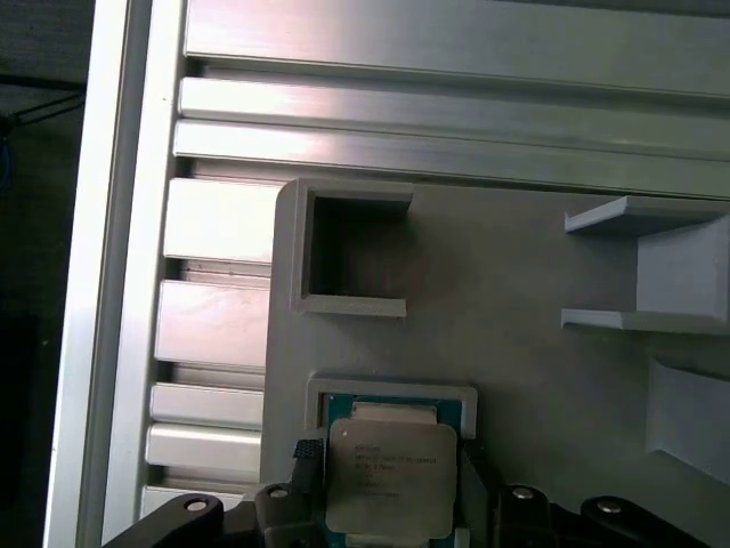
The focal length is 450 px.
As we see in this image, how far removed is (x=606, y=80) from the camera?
175 millimetres

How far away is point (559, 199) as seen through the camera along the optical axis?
0.168m

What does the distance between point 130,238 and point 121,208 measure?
0.043 feet

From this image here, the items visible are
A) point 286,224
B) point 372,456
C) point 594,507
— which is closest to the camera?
point 594,507

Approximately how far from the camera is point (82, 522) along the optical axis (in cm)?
17.3

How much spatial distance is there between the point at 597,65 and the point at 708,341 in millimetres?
113

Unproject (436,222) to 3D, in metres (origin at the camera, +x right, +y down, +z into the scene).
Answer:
(0.027, -0.021, 0.168)

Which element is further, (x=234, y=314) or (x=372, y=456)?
(x=234, y=314)

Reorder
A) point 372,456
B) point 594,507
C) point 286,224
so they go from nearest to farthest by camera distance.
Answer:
1. point 594,507
2. point 372,456
3. point 286,224

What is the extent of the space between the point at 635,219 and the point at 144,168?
0.577 ft

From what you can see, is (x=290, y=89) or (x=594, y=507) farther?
(x=290, y=89)

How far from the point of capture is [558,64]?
0.176 meters

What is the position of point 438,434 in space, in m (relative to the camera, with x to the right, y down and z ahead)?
(0.025, 0.051, 0.148)

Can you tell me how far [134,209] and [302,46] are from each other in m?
0.092

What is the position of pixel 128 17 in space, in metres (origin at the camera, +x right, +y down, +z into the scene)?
(-0.093, -0.104, 0.178)

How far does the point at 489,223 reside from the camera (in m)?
0.168

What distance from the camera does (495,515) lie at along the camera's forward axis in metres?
0.108

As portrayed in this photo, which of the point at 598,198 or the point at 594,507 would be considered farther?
the point at 598,198

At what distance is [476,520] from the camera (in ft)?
0.408

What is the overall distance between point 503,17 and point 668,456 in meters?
0.178

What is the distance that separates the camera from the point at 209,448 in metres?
0.174

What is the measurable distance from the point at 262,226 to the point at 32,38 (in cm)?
129.5

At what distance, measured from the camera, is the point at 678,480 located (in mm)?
164
